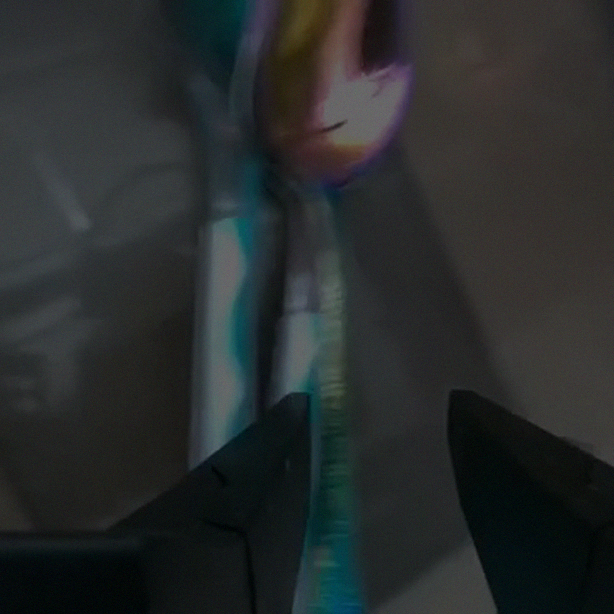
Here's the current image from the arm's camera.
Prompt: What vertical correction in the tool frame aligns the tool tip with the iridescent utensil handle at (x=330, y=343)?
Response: 1.0 centimeters up

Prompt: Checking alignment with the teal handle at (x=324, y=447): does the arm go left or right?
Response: Left

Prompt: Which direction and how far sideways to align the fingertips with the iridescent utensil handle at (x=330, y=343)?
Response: 0.9 centimeters to the left

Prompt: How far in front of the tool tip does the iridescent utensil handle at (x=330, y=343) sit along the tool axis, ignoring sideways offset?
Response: 1.1 centimeters

